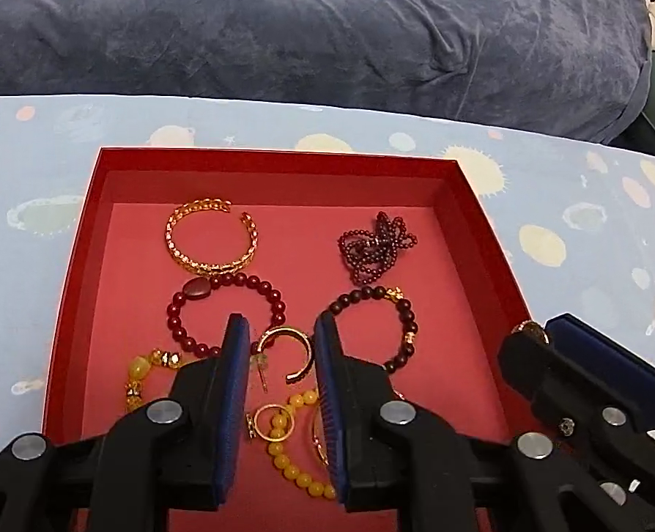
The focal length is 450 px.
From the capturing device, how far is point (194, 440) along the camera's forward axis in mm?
78

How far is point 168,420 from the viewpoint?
7.8 centimetres

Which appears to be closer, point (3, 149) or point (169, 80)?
point (3, 149)

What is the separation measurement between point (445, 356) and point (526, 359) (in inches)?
5.64

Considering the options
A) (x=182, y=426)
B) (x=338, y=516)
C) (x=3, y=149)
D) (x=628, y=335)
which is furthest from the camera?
(x=628, y=335)

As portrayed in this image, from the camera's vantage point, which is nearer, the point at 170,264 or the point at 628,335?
the point at 170,264

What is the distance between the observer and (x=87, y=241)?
219mm

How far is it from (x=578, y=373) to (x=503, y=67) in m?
0.873

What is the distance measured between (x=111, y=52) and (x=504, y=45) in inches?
29.72

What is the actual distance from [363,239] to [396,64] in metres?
0.609

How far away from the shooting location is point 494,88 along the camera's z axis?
840 mm

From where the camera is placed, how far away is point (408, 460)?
7.4 centimetres

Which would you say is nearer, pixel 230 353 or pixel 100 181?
pixel 230 353

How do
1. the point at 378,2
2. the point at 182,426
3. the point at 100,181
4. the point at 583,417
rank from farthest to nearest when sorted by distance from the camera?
the point at 378,2 → the point at 100,181 → the point at 583,417 → the point at 182,426

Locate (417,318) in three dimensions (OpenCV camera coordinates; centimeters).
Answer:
(5.6, 3.3, 27.9)

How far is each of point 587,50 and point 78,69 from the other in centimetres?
109.9

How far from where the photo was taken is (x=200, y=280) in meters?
0.256

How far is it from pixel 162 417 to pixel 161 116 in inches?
12.79

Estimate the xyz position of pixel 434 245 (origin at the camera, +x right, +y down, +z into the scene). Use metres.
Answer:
(0.077, -0.013, 0.317)

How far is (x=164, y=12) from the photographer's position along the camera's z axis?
24.80 inches

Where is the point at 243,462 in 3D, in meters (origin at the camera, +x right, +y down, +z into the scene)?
(-0.039, 0.098, 0.206)

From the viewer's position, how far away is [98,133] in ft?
1.037

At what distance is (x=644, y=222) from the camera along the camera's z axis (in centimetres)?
40.3
